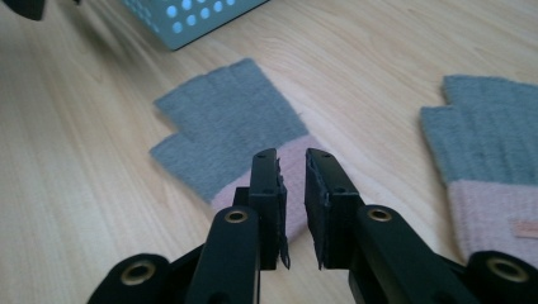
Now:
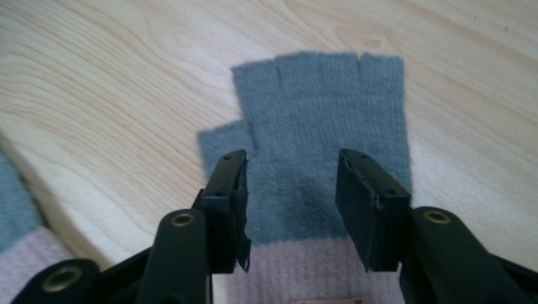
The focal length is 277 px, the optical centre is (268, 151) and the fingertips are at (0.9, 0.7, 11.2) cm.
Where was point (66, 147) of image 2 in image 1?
[313, 97]
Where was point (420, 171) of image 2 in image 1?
out of view
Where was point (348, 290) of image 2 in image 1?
out of view
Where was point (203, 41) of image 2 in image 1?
[413, 58]
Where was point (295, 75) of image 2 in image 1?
[493, 89]
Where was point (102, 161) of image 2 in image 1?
[339, 111]
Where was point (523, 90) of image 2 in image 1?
out of view
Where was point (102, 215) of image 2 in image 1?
[339, 144]
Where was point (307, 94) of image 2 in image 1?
[503, 102]
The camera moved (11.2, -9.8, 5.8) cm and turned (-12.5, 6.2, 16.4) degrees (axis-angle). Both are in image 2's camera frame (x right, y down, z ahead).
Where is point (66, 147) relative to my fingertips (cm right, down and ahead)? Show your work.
Match in image 1: (313, 97)
Lens distortion: small
Without the rotation = (313, 97) rotated by (12.5, -6.2, -16.4) degrees = (258, 25)
Parallax in x = 258 − 66 = 192 px
Pixels from centre = 258 − 268 = -10 px
Depth = (focal length × move right − pixels from centre × move ahead) ÷ parallax = (277 × 11.2 − (-10) × 5.8) ÷ 192 = (3102.4 − (-58)) ÷ 192 = 3160.4 ÷ 192 = 16.5 cm
Right of the camera ≈ -12.2 cm
Down from the camera ≈ -0.3 cm
Offset = (right, down, depth) − fingertips = (-12.2, -0.3, 16.5) − (0.9, 0.7, 11.2) = (-13.1, -1.0, 5.3) cm
Between the fingers? no
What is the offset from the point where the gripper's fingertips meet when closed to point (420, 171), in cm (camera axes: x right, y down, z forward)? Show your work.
Match in image 1: out of view, so can't triangulate
Depth ≈ 14.7 cm
Right of the camera = (x − centre x) × depth ÷ focal length = (420 − 268) × 14.7 ÷ 277 = 8.1 cm
Down from the camera = (y − centre y) × depth ÷ focal length = (171 − 151) × 14.7 ÷ 277 = 1.1 cm
Offset = (right, down, depth) − fingertips = (8.1, 1.1, 14.7) − (0.9, 0.7, 11.2) = (7.2, 0.4, 3.5) cm
Between the fingers? no
